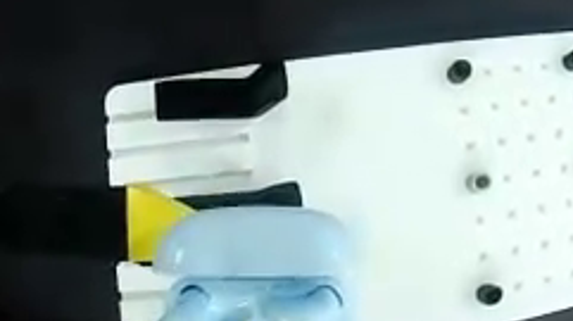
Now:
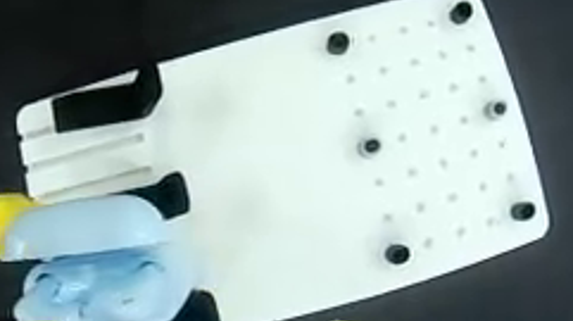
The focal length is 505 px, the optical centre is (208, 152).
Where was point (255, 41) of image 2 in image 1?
[377, 56]
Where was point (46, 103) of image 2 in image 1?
[145, 86]
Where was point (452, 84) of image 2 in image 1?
[558, 130]
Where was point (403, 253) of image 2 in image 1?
[494, 294]
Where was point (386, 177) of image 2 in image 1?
[487, 215]
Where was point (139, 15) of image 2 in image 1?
[254, 10]
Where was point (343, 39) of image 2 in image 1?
[466, 67]
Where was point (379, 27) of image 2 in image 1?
[495, 61]
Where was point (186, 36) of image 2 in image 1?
[301, 40]
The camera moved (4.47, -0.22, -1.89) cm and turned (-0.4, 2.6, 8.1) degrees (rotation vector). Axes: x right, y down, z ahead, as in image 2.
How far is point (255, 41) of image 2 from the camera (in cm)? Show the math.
In image 1: (377, 56)
Lens distortion: too large to triangulate
Estimated depth ~ 28.4 cm
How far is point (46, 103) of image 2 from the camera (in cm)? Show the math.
In image 1: (145, 86)
Lens distortion: too large to triangulate
Estimated depth ~ 29.9 cm
